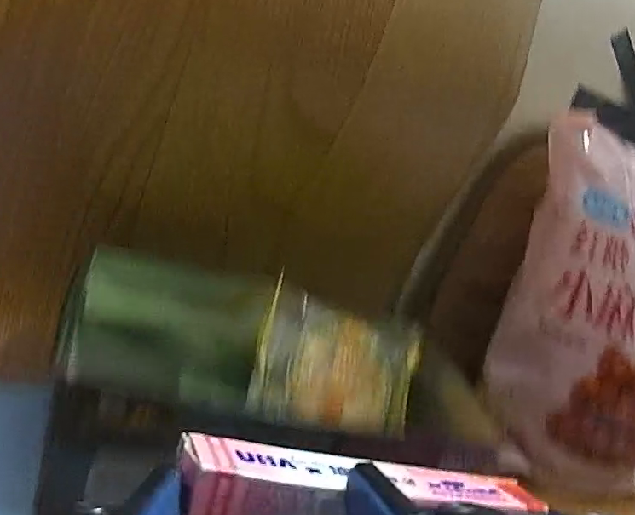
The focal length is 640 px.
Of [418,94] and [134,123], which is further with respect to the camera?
[418,94]

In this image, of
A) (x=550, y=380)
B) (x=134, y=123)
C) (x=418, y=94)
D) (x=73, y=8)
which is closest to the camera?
(x=73, y=8)

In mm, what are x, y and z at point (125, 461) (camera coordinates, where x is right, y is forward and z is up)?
(-76, 233, -80)

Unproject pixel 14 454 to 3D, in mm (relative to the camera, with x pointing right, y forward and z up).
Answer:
(-145, 270, -93)

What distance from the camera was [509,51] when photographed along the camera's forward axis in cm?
33.5

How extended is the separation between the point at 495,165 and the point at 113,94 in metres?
0.239

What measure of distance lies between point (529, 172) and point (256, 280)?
0.192 metres

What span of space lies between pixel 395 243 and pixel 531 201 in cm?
9.7

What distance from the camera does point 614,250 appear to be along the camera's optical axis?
0.365 m

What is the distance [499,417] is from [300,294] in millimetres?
162

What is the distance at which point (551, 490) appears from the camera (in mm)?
388

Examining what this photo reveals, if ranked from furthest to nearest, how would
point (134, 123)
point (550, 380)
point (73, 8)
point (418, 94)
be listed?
point (550, 380) → point (418, 94) → point (134, 123) → point (73, 8)

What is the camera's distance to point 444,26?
0.319 m

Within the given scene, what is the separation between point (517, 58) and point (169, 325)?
0.244 m

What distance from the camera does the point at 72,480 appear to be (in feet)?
0.761

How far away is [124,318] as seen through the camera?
31.7cm

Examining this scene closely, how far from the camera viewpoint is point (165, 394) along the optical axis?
8.96 inches

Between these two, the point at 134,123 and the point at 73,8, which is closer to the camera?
the point at 73,8

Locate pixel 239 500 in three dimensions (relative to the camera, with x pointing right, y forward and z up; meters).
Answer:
(-0.017, 0.131, -0.053)

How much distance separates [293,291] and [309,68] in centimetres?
12.2

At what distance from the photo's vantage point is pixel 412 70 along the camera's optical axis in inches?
12.87

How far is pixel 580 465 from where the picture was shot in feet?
1.290

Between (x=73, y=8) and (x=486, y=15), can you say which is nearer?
(x=73, y=8)
